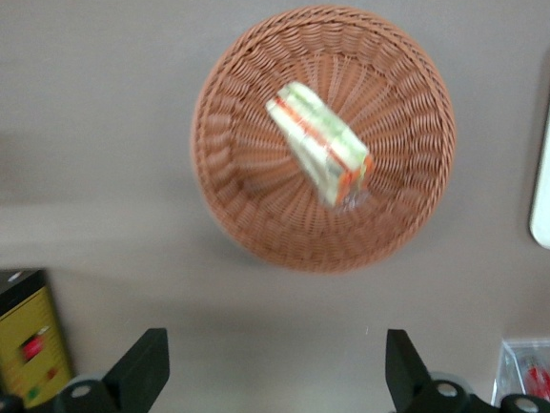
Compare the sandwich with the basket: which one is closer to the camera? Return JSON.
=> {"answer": "sandwich"}
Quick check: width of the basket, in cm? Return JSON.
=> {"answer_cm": 28.7}
